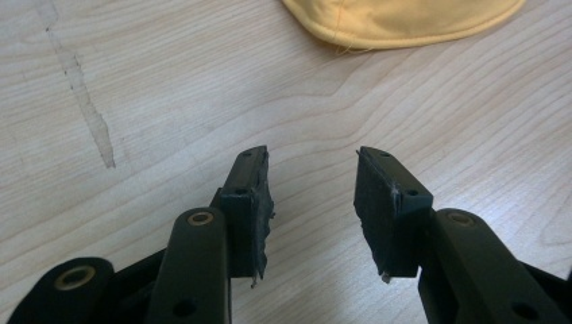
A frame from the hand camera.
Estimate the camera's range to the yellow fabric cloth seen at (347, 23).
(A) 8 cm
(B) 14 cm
(B)
